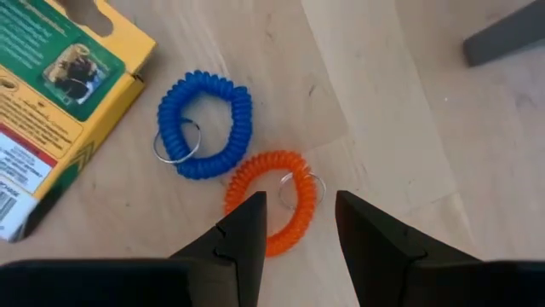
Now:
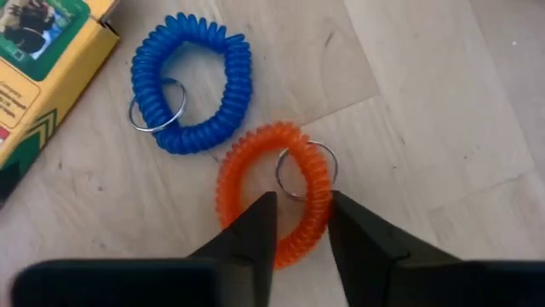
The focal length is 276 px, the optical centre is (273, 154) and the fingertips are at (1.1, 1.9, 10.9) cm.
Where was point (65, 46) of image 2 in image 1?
[105, 94]
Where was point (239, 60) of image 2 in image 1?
[243, 107]
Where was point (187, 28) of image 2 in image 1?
[203, 81]
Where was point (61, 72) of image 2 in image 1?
[101, 114]
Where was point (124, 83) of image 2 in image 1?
[148, 121]
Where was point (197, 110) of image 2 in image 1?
[209, 145]
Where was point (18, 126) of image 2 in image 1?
[64, 157]
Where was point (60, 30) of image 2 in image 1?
[101, 81]
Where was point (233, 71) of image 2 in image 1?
[238, 116]
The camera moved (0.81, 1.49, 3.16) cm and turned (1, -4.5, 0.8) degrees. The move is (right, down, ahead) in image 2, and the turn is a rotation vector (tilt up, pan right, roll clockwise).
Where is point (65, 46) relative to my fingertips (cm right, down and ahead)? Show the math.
In image 1: (105, 94)
Lens distortion: small
Corrected for the turn = (105, 94) rotated by (-1, 4.5, -0.8) degrees = (133, 104)
Shift in x = 133 - 65 = 68 px
Pixels from centre = 133 - 273 = -140 px
Depth = (focal length · move right - pixels from centre · move ahead) / shift = (276 · 0.81 - (-140) · 3.16) / 68 = (223.56 - (-442.4)) / 68 = 665.96 / 68 = 9.8 cm
Right of the camera = (x - centre x) · depth / focal length = (65 - 273) · 9.8 / 276 = -7.4 cm
Down from the camera = (y - centre y) · depth / focal length = (46 - 154) · 9.8 / 276 = -3.8 cm
From the fingertips = (right, down, depth) - fingertips = (-7.4, -3.8, 9.8) - (1.1, 1.9, 10.9) = (-8.5, -5.7, -1.1) cm
Would the fingertips close on that exact spot? no
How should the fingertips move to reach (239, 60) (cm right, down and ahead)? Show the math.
In image 1: (243, 107)
Lens distortion: small
Corrected for the turn = (243, 107) rotated by (-1, 4.5, -0.8) degrees = (264, 112)
Shift in y = 112 - 60 = 52 px
Pixels from centre = 112 - 154 = -42 px
Depth = (focal length · move down - pixels from centre · move ahead) / shift = (276 · 1.49 - (-42) · 3.16) / 52 = (411.24 - (-132.72)) / 52 = 543.96 / 52 = 10.5 cm
Right of the camera = (x - centre x) · depth / focal length = (239 - 273) · 10.5 / 276 = -1.3 cm
Down from the camera = (y - centre y) · depth / focal length = (60 - 154) · 10.5 / 276 = -3.6 cm
From the fingertips = (right, down, depth) - fingertips = (-1.3, -3.6, 10.5) - (1.1, 1.9, 10.9) = (-2.4, -5.5, -0.4) cm
Would the fingertips close on that exact spot? no
